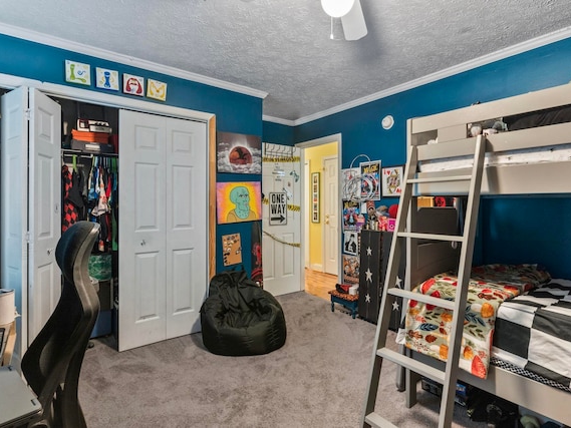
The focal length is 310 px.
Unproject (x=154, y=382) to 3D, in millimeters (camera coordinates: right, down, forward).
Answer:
(-925, 1187, 2216)

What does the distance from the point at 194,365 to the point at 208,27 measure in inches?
99.6

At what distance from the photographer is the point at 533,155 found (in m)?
1.48

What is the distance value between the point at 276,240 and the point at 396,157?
74.6 inches

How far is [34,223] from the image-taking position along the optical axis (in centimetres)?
210

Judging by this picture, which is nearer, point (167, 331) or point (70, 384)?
point (70, 384)

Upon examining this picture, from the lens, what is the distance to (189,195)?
3050 mm

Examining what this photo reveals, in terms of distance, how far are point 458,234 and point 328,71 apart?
1.88 m

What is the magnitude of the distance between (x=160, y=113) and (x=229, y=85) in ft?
2.67

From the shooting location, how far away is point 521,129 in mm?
1551

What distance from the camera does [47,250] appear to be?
7.53ft

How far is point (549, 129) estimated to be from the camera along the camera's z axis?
55.3 inches

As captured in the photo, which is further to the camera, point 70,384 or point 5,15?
point 5,15

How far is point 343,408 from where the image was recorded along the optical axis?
1909mm

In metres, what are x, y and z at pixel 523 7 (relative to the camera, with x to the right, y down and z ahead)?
(1.54, -1.34, 2.02)

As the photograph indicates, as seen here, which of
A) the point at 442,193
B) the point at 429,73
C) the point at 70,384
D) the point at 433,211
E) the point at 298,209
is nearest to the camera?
the point at 70,384

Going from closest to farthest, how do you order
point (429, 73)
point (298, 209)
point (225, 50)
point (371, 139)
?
point (225, 50), point (429, 73), point (371, 139), point (298, 209)

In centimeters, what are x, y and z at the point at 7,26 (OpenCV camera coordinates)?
(-198, -134, 225)

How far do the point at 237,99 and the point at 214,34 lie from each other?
110 centimetres

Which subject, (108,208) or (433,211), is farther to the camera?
(108,208)

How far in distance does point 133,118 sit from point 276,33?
4.59 feet

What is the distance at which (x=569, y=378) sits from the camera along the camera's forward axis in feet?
4.45

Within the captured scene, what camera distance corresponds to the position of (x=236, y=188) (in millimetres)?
3436
